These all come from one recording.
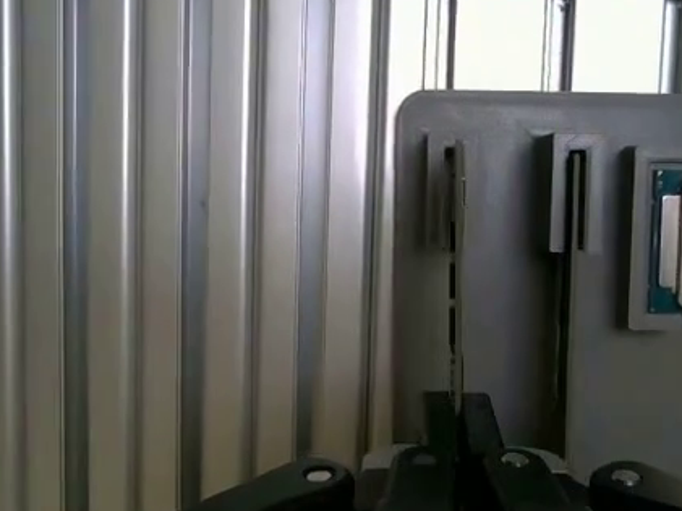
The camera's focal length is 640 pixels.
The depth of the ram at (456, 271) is 0.20m.
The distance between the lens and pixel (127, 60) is 0.21m.
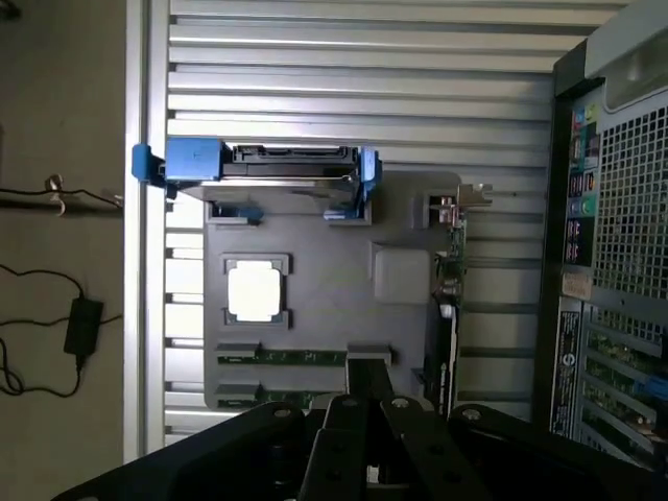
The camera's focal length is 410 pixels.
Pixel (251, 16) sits 0.35m from the camera.
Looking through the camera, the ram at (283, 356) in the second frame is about 0.34m away.
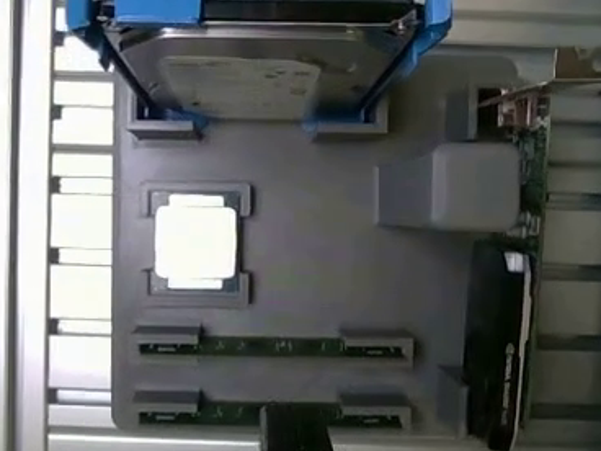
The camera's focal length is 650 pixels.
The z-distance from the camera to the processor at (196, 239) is 0.33m.
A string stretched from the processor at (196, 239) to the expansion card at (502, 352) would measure 0.16m.
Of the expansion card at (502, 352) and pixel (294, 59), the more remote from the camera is the expansion card at (502, 352).
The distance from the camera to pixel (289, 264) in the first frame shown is 0.21m.
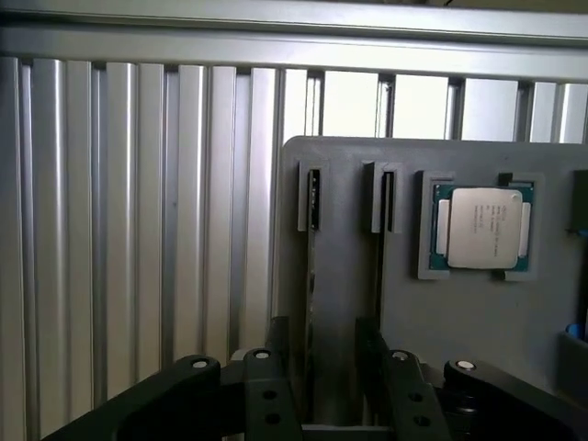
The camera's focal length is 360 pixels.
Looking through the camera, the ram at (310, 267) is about 0.19m away.
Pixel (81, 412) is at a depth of 0.21m.
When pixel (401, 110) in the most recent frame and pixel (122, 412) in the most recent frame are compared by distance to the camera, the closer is pixel (122, 412) in the most recent frame.
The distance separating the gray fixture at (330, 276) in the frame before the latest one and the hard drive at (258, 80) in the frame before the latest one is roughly 0.13m.
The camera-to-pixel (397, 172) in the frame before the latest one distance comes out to 0.30m.
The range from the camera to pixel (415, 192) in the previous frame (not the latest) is 0.25m.
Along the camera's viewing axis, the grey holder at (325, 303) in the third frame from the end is 0.35m out.
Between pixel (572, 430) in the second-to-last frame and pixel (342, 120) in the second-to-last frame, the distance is 0.22m.
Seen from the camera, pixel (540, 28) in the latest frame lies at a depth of 0.20m.
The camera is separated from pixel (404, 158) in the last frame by 0.20m.
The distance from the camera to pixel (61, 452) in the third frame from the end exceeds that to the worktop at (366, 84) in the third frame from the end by 0.87m.
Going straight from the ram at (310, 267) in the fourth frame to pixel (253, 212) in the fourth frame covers 0.05m.
